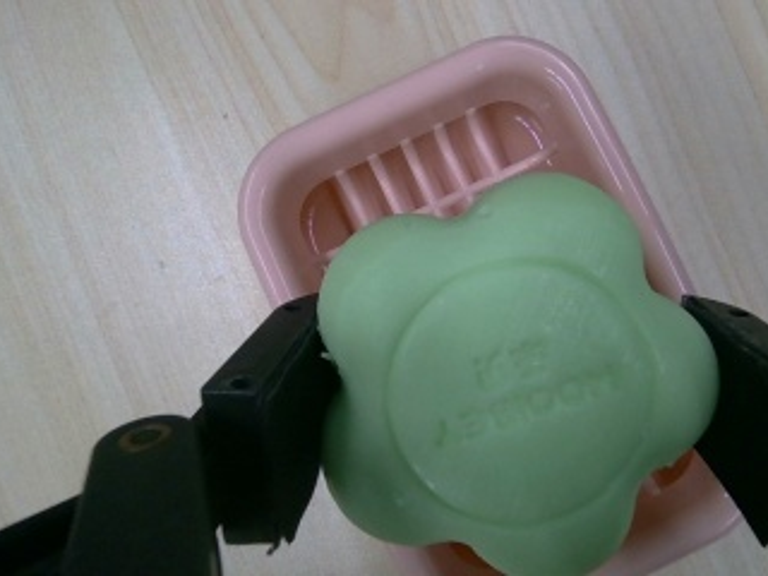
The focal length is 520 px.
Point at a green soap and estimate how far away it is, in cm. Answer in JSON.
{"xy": [529, 368], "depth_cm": 6.9}
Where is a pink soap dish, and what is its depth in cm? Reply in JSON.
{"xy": [493, 116], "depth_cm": 11.7}
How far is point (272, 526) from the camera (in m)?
0.068
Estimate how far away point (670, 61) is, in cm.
14.5
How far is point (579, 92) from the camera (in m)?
0.110
